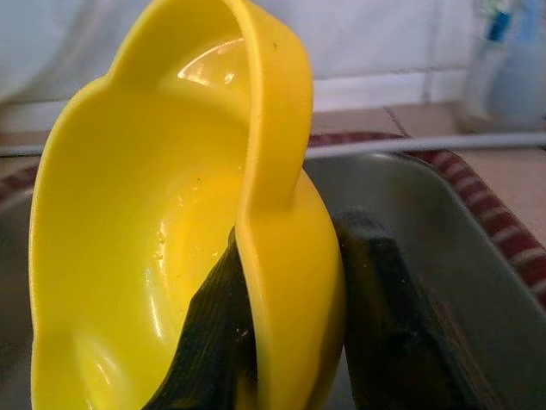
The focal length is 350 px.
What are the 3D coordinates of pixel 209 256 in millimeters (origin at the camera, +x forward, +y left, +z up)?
(143, 26, -21)

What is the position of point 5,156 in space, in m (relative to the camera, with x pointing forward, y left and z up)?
(0.358, 0.279, 0.051)

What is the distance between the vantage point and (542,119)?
28.6 cm

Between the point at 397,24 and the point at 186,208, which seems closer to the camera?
the point at 186,208

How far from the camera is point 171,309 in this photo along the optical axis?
0.493ft

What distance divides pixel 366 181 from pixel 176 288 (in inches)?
8.77

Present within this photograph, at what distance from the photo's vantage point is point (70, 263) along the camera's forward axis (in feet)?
0.448

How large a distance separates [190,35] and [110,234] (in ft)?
0.310

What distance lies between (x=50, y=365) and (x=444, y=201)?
26.3 cm

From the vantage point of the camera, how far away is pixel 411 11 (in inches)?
13.18

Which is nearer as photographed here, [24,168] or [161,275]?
[161,275]

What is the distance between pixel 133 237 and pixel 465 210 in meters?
0.216

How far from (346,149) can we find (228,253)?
0.841 feet

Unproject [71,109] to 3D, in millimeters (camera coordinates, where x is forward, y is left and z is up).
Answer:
(98, 58, 27)

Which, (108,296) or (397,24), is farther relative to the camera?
(397,24)

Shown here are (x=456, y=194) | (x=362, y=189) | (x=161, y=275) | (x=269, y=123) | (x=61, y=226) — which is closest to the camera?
(x=269, y=123)

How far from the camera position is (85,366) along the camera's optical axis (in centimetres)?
13.9

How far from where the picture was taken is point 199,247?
0.145m

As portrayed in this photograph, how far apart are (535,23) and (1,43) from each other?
0.487m

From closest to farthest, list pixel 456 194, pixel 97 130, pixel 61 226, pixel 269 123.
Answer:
pixel 269 123 → pixel 97 130 → pixel 61 226 → pixel 456 194

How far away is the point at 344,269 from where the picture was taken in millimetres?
73

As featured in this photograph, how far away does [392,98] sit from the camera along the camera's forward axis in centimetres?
38.0

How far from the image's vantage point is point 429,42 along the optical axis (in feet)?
1.147
